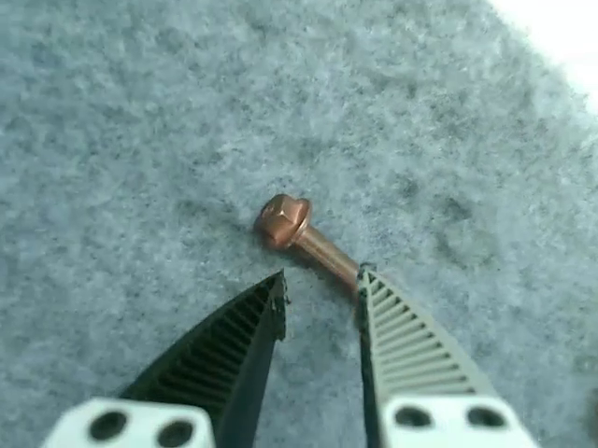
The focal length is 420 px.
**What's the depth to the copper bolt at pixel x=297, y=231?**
13.0 cm

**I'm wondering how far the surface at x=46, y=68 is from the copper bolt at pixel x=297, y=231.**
8.2 cm

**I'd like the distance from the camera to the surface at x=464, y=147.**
15.1 cm

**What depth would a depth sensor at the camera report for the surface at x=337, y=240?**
14.6 cm

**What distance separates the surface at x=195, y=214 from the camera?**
13.2 cm

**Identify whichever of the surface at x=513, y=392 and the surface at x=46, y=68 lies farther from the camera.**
the surface at x=513, y=392

